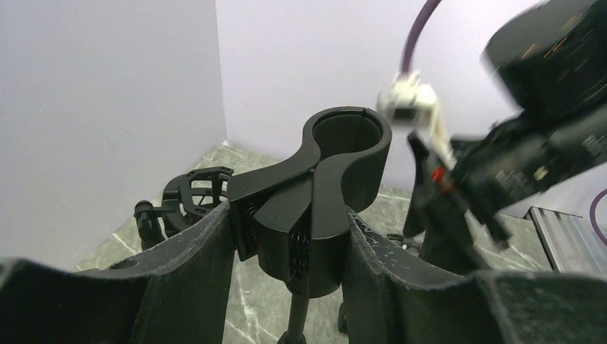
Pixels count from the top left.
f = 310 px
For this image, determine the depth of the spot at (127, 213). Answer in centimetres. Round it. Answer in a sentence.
The estimated depth of the spot at (127, 213) from the camera is 53 cm.
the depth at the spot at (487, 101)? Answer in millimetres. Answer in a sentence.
Along the camera's viewing axis, the spot at (487, 101) is 554 mm out.
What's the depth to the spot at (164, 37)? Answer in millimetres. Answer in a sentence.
In this image, the depth of the spot at (164, 37) is roughly 524 mm.
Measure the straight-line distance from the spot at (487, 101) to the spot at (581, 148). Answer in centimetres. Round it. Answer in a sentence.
The spot at (487, 101) and the spot at (581, 148) are 39 cm apart.
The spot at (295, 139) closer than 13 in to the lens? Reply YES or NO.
NO
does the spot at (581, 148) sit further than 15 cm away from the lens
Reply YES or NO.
YES
